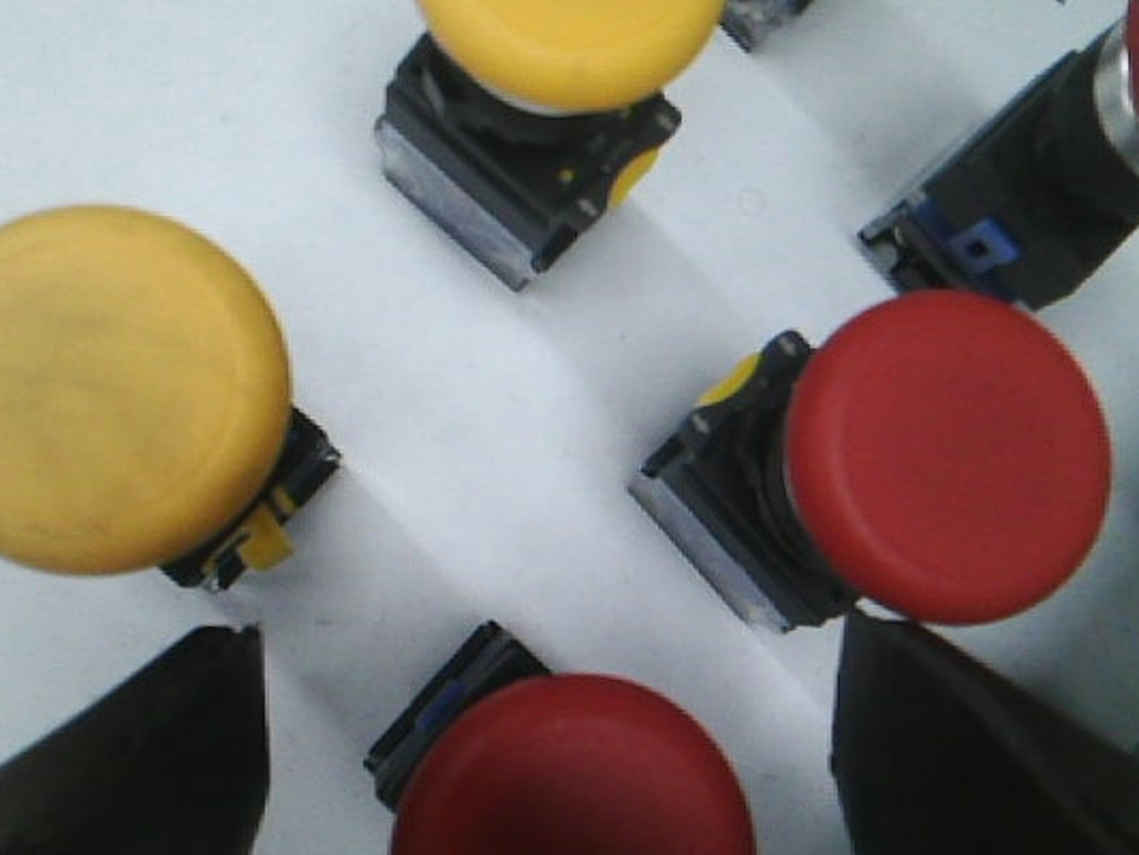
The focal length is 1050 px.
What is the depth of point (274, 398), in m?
0.109
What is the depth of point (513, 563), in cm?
18.5
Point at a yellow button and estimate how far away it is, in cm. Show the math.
Pixel: (90, 385)
Edge pixels: (92, 208), (92, 571)
Size in the image = 571 - 208 = 363 px
Real size ≈ 3.7 cm
Distance = focal length * real size / size in the image = 1050 * 3.7 / 363 = 10.7 cm
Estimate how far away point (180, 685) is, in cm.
9.6
